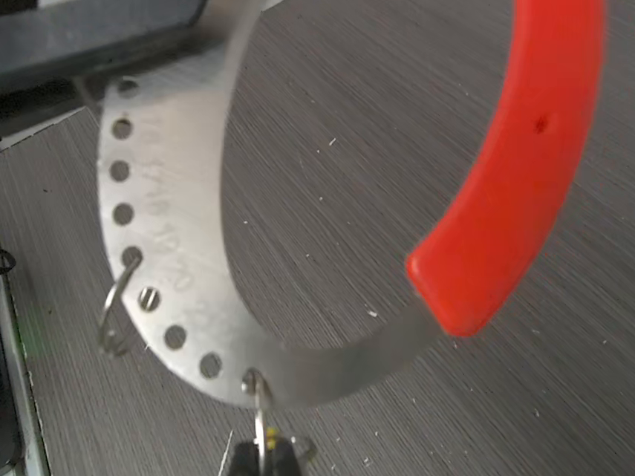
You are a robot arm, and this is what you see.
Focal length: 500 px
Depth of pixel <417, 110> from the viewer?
Approx. 0.51 m

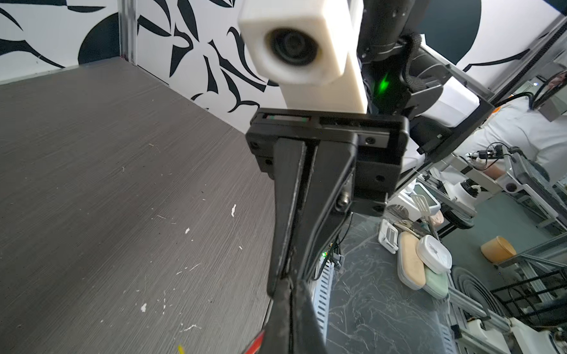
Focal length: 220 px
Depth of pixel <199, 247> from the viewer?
Approx. 0.44 m

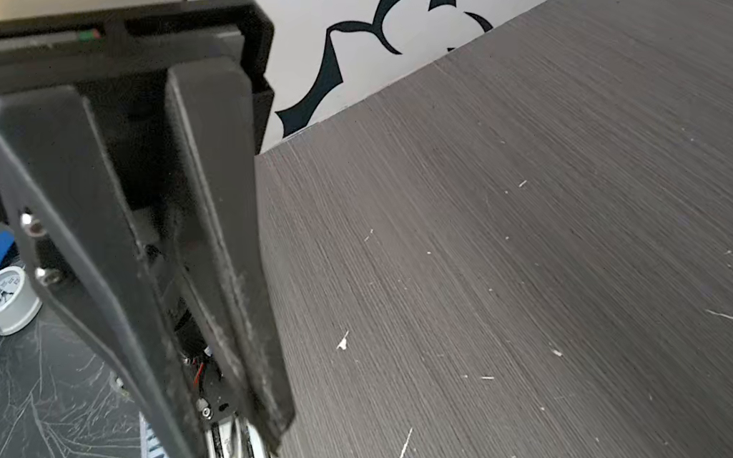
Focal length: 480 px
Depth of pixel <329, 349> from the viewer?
Approx. 0.49 m

